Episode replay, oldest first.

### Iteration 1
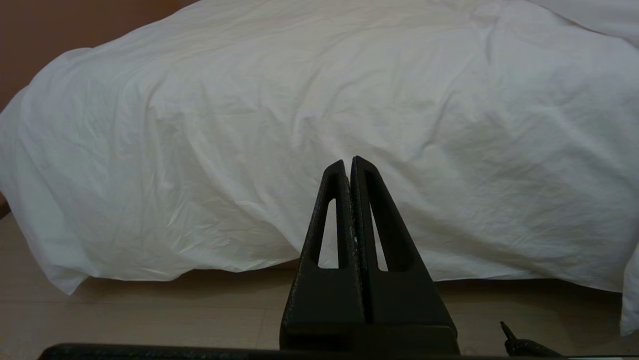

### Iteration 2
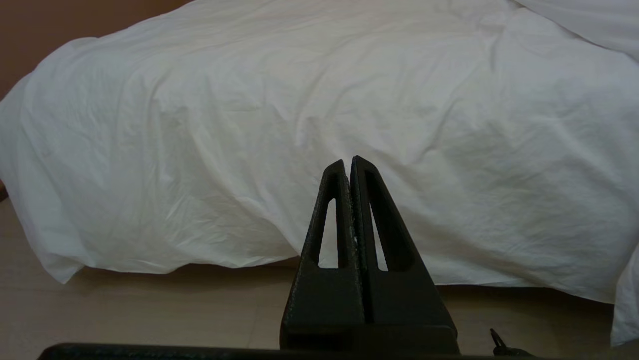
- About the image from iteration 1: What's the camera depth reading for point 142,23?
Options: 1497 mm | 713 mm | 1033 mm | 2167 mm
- 2167 mm
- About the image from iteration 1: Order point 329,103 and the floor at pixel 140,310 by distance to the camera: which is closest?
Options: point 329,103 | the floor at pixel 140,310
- point 329,103

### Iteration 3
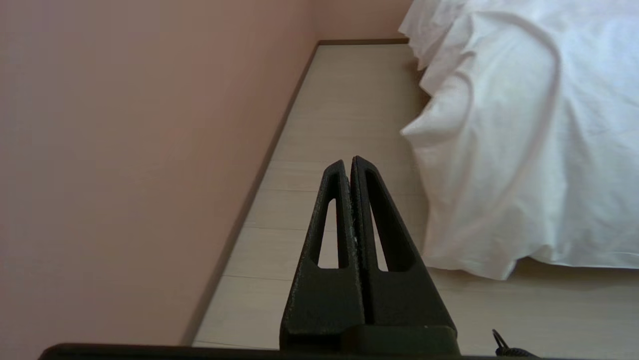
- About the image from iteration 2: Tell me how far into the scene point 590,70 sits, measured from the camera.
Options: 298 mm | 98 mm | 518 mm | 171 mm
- 518 mm
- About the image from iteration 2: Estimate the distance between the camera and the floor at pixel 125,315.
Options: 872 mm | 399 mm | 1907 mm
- 872 mm
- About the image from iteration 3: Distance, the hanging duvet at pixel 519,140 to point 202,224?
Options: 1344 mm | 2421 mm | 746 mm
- 746 mm
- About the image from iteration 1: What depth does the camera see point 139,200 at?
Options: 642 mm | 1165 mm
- 642 mm
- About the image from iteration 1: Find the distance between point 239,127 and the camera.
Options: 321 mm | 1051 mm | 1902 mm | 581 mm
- 581 mm
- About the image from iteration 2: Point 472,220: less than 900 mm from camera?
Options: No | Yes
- Yes
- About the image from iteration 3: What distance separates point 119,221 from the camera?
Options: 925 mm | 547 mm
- 547 mm
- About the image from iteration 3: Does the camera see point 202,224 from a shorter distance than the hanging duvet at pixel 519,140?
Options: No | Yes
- No
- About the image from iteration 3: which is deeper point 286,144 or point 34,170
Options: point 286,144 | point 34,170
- point 286,144
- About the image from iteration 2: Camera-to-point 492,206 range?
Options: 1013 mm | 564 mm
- 564 mm
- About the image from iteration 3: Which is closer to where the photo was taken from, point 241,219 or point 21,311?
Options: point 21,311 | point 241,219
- point 21,311
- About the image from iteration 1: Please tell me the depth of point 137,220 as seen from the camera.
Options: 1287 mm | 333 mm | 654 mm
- 654 mm
